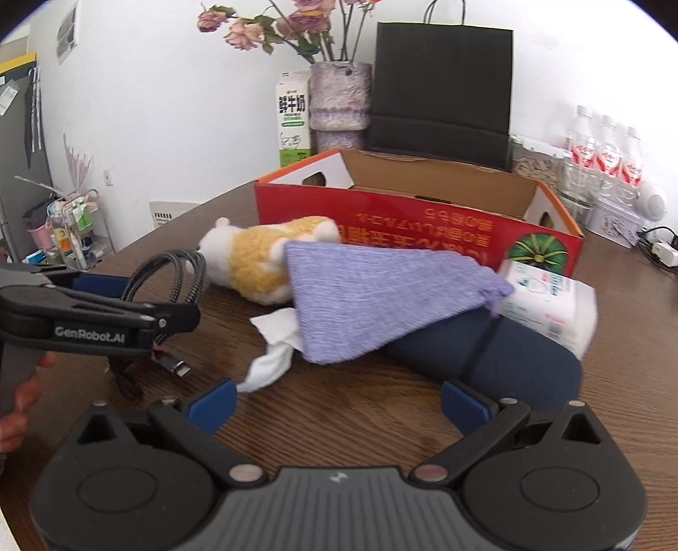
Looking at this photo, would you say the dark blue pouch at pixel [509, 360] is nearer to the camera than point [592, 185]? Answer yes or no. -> Yes
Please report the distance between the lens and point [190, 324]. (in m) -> 0.186 m
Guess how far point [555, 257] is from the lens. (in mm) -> 226 mm
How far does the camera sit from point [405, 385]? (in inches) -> 7.3 in
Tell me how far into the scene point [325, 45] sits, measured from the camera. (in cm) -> 44.4 cm
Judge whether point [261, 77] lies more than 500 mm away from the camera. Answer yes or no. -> Yes
